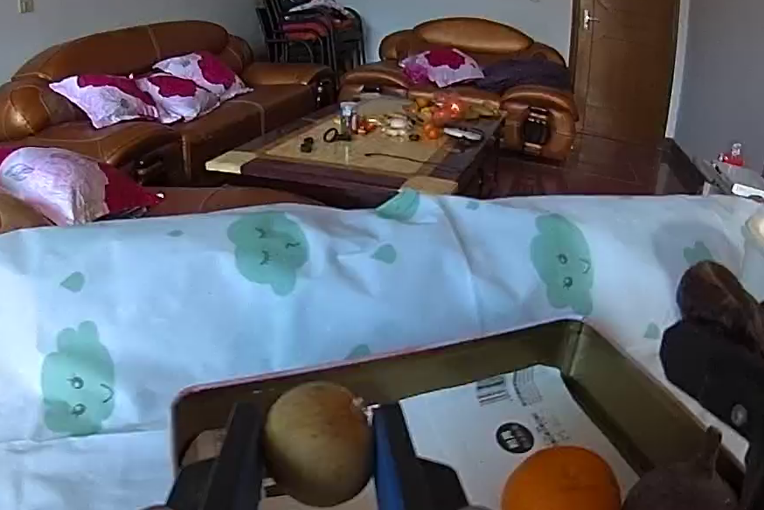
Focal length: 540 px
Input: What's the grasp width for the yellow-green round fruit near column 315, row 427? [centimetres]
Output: 2.2 centimetres.
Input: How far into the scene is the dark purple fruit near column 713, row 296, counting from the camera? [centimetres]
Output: 11.4 centimetres.
